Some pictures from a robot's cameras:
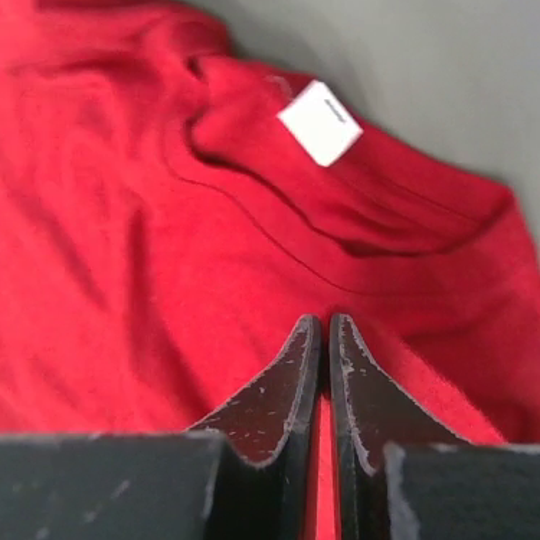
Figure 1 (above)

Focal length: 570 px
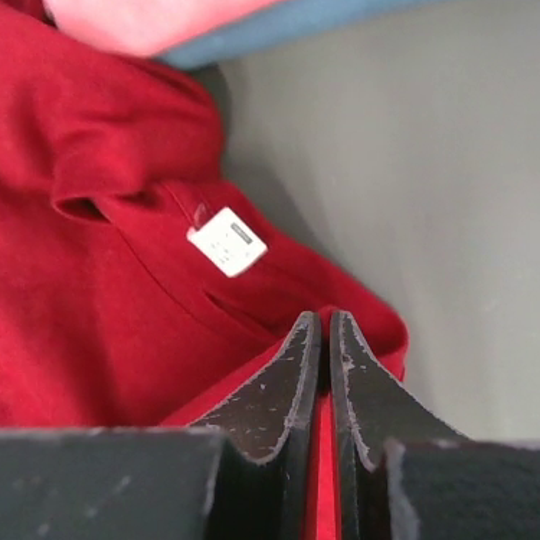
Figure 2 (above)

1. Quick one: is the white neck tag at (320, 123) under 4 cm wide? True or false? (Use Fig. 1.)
True.
